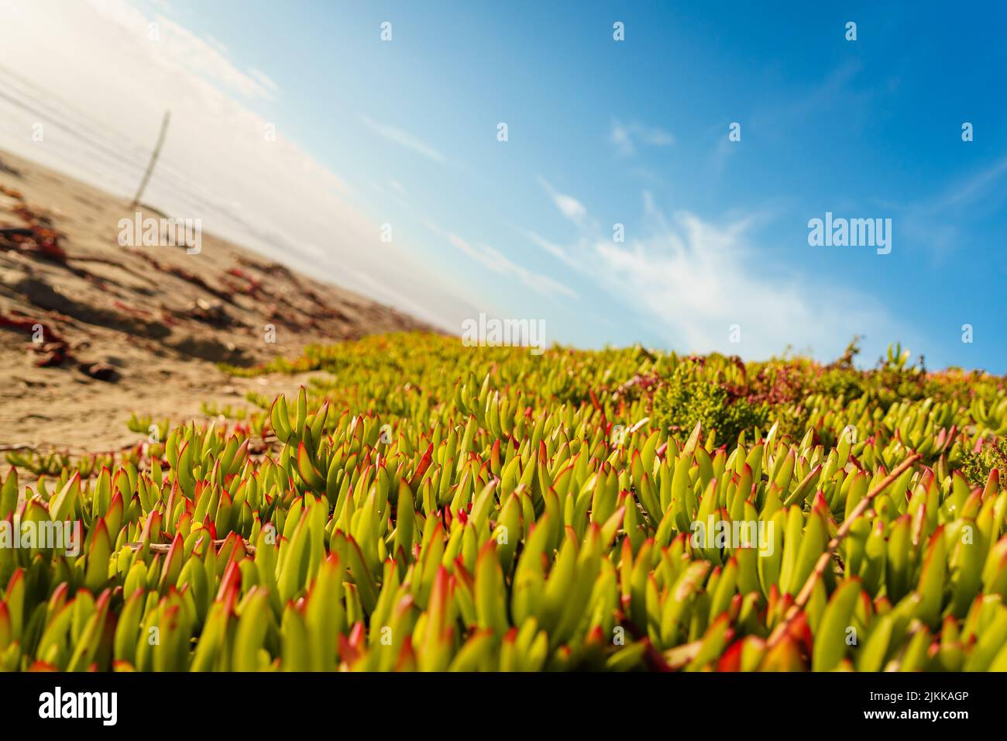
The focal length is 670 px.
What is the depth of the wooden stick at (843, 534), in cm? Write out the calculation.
Endpoints: (913, 453), (766, 645)
Physical span ≈ 17.7 cm
Span in the image = √((913 − 766)² + (645 − 453)²) = 242 px
Distance from the camera = focal length × physical span ÷ span in the image = 670 × 17.7 ÷ 242 = 49.0 cm
